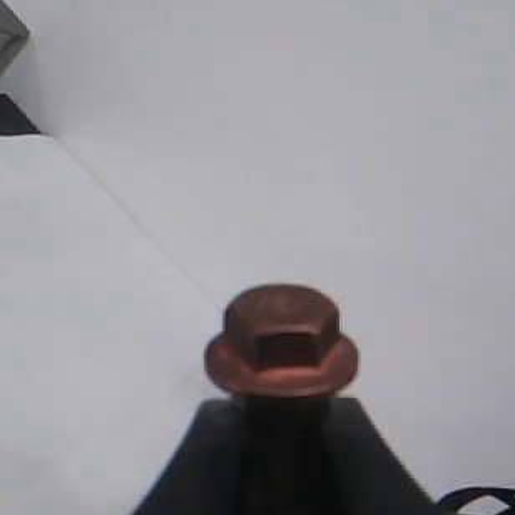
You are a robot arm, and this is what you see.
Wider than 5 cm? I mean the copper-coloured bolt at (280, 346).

no

